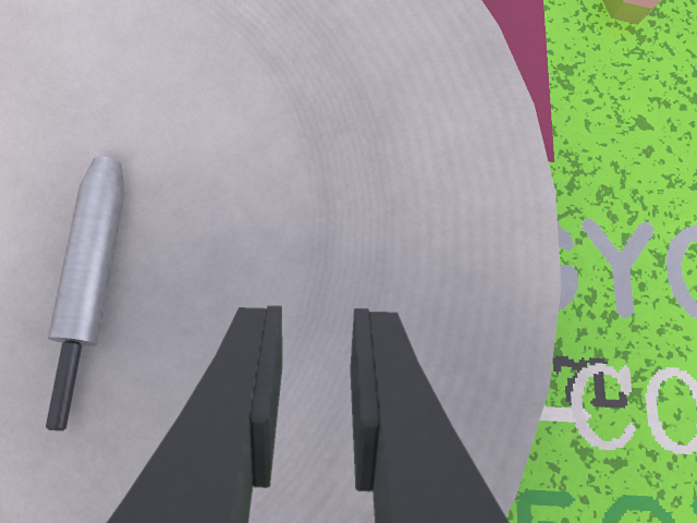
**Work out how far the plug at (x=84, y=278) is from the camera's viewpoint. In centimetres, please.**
12.4 centimetres.

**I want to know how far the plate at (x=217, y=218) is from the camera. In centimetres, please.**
14.1 centimetres.

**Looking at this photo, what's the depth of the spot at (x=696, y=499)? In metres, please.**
0.138 metres.

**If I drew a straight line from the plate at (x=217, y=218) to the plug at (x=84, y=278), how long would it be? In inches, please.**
1.3 inches.

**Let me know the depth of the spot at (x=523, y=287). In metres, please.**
0.132 metres.

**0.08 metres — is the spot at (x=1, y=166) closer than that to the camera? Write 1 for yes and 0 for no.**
0

